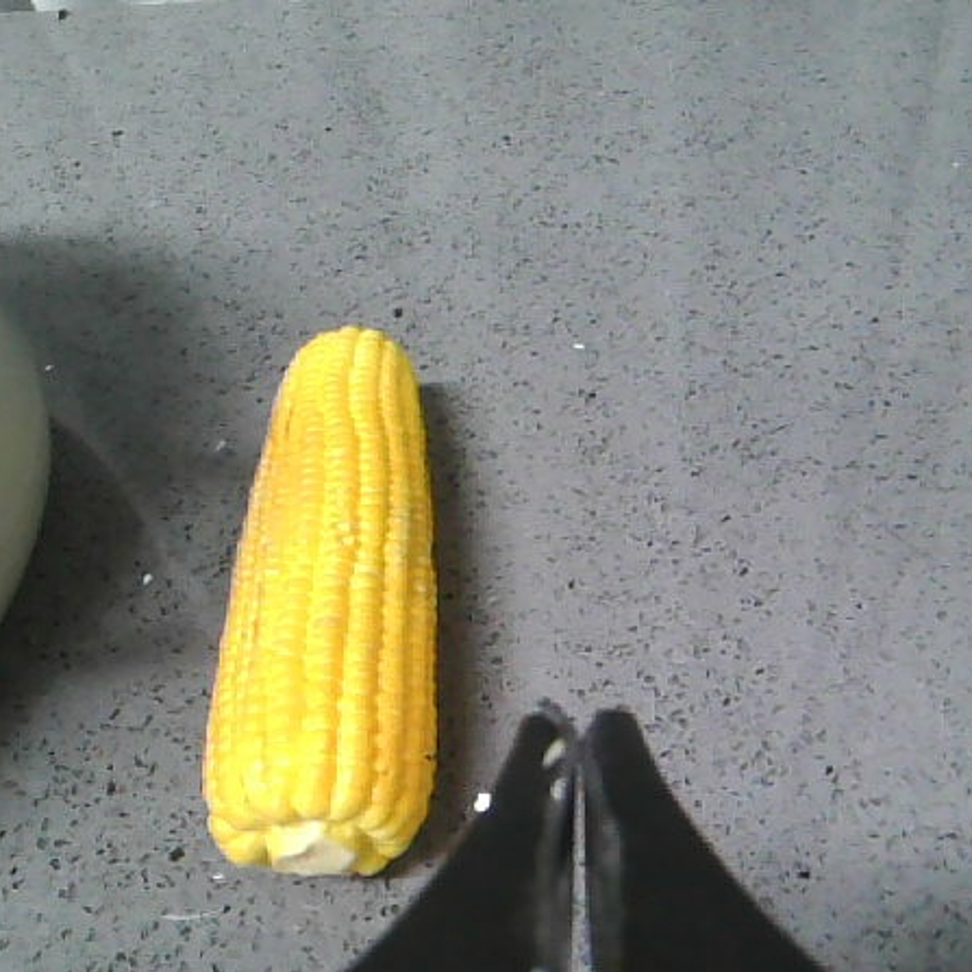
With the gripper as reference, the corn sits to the left.
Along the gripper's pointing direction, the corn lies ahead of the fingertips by 12.7 centimetres.
